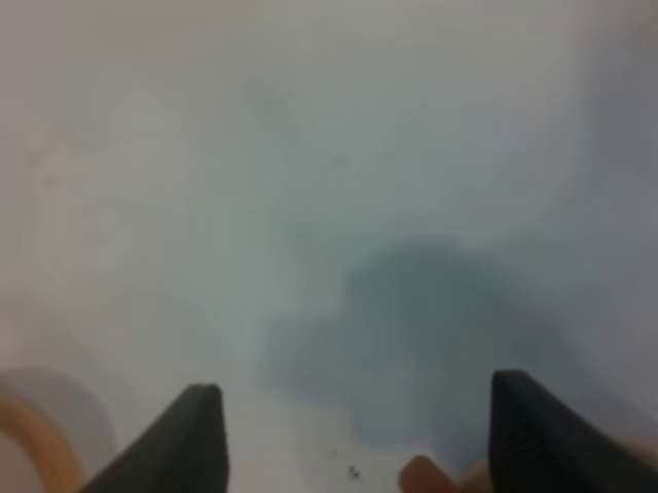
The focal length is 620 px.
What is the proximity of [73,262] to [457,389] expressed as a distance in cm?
12.9

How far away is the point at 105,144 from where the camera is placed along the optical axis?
206 mm

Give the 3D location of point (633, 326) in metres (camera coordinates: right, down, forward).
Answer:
(0.097, 0.024, 0.197)

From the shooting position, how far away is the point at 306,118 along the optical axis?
0.206 meters

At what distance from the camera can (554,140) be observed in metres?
0.205

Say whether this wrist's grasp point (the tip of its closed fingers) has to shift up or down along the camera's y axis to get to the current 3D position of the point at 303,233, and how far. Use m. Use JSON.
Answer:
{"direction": "up", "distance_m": 0.036}

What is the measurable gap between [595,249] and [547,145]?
0.037 m

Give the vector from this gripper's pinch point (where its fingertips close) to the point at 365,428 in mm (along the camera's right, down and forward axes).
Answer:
(7, 25, 74)

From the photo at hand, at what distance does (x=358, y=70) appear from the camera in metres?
0.208

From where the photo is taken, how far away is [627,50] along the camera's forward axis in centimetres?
20.9

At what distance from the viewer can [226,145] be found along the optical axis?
0.205m

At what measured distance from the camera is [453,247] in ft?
0.658

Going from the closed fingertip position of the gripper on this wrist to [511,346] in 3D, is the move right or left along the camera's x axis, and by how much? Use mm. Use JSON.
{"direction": "right", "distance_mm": 54}

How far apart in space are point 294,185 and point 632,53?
4.78 inches

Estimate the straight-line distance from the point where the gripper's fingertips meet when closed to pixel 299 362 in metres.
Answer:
0.078

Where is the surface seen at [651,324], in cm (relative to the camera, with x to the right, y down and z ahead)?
(10.2, 2.3, 19.7)

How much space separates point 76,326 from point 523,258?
0.475 feet

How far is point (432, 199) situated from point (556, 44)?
0.068 meters

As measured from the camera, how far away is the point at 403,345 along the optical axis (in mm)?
197

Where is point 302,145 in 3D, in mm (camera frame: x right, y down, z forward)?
(-8, -35, 205)

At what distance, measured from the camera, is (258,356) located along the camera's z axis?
7.75 inches

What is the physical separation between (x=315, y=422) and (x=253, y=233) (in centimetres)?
6.3
